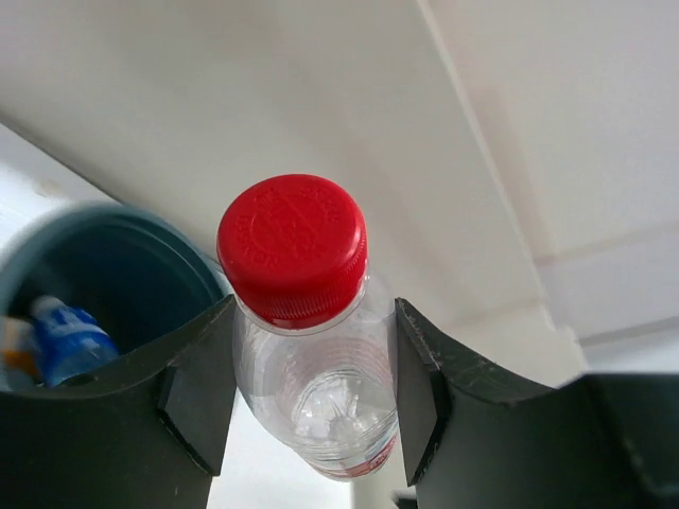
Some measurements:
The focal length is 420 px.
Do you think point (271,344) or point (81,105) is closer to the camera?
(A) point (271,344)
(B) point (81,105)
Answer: (A)
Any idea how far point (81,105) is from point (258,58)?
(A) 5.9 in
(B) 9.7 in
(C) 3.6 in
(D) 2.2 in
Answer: (B)
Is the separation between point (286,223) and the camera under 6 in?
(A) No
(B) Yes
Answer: (B)
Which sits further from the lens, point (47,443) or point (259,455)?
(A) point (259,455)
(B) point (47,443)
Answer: (A)
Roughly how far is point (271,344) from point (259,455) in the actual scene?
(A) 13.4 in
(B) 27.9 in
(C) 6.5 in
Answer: (B)
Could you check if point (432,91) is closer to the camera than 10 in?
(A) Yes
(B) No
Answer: (B)
